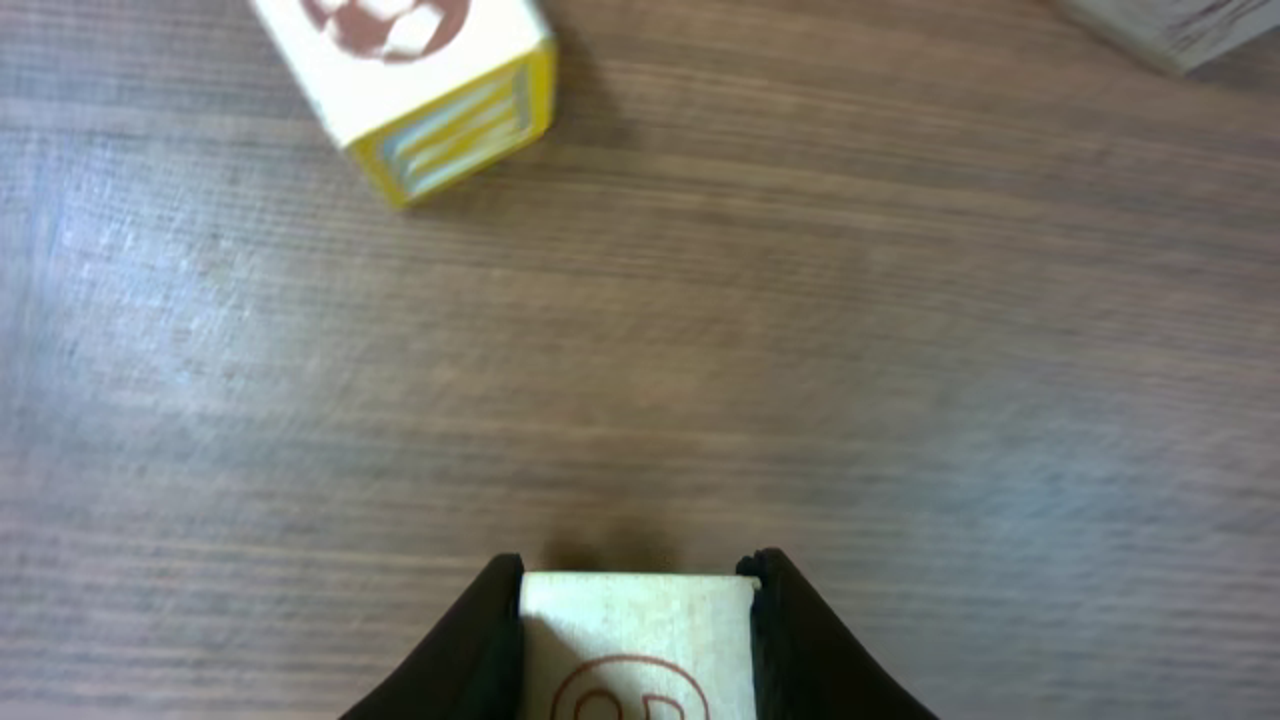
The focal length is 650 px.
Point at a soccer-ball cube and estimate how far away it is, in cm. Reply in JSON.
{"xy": [393, 31], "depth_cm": 7.9}
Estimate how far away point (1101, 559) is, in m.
0.123
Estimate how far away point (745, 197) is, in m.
0.116
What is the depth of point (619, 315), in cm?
11.2
